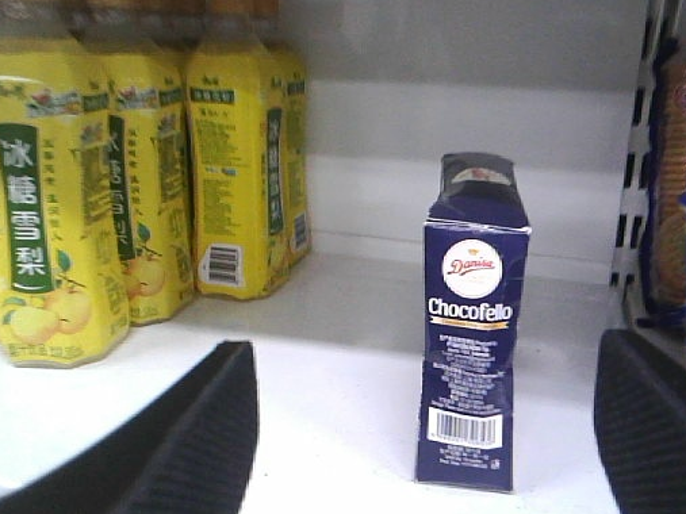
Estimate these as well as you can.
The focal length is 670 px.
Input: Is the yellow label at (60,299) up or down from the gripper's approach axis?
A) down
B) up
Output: A
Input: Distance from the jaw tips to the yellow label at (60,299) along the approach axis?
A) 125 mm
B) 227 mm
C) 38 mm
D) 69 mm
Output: B
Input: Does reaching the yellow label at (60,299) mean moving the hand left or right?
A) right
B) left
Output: B
